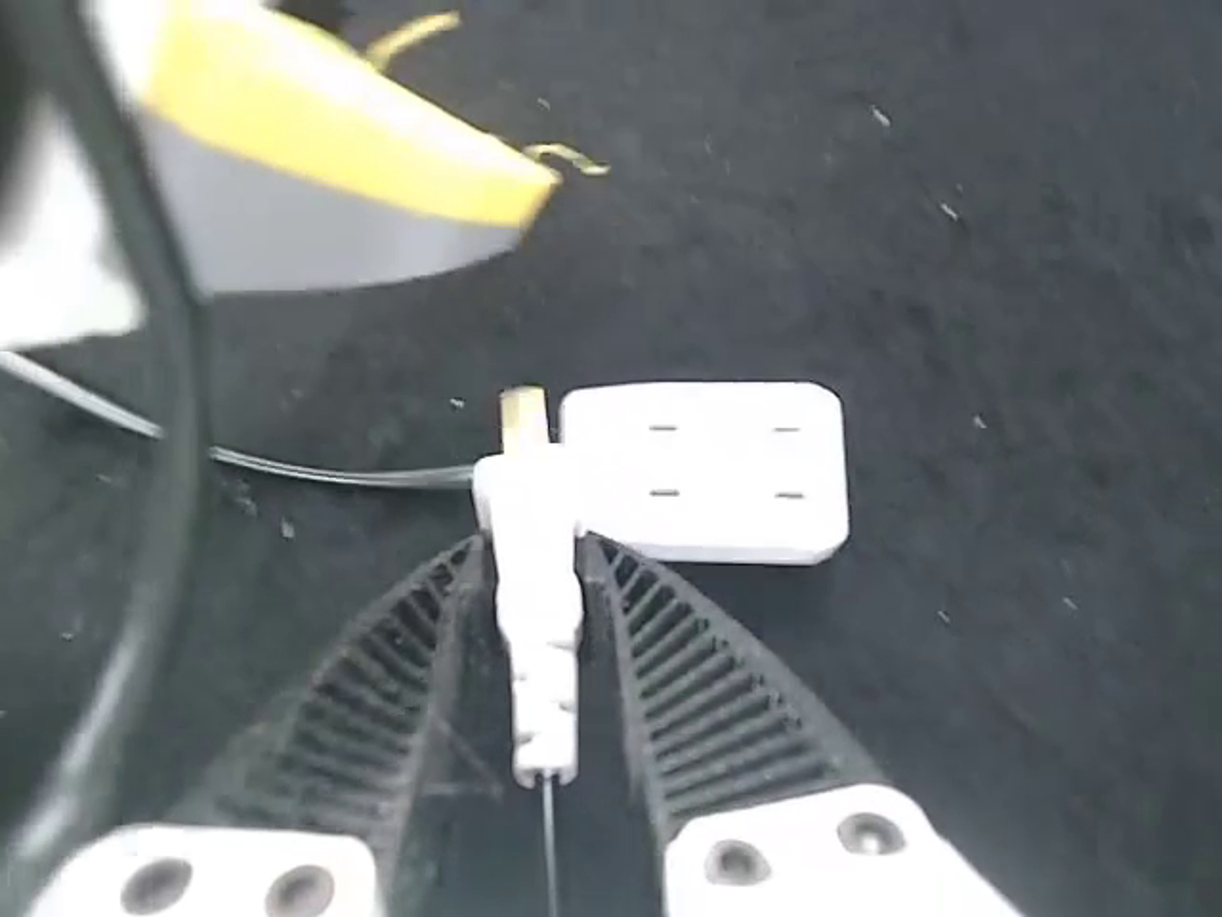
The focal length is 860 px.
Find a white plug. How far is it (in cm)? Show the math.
Location: (524, 486)
Endpoints: (497, 592), (577, 581)
Span in the image = √((577 - 497)² + (592 - 581)²) = 81 px
Physical span ≈ 1.1 cm
Distance = focal length · physical span / span in the image = 860 · 1.1 / 81 = 11.7 cm
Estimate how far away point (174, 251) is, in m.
0.08
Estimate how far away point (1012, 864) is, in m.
0.15
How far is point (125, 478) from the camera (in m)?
0.17
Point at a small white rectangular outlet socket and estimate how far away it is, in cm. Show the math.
Location: (707, 472)
Endpoints: (705, 383), (705, 560)
Span in the image = 560 - 383 = 177 px
Physical span ≈ 3.1 cm
Distance = focal length · physical span / span in the image = 860 · 3.1 / 177 = 15.1 cm
